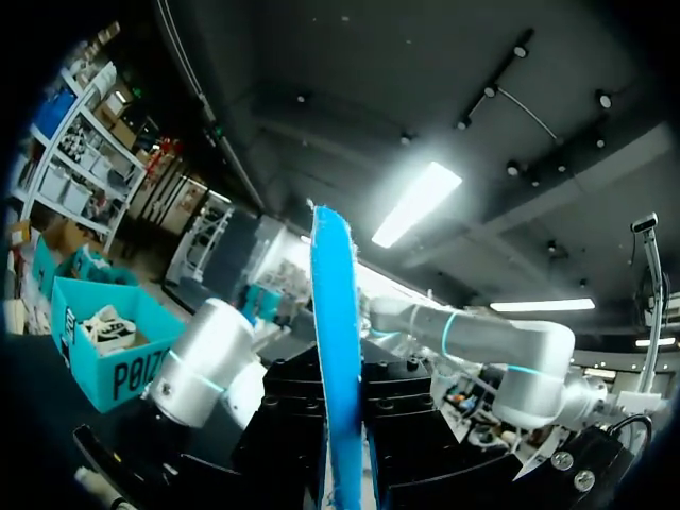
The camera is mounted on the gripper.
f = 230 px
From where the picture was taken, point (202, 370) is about 22 cm away.
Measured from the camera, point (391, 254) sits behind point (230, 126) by 331 cm.
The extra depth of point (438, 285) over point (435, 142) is 383 cm.
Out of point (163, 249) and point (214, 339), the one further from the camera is point (163, 249).
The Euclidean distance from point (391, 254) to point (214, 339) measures 599 cm.
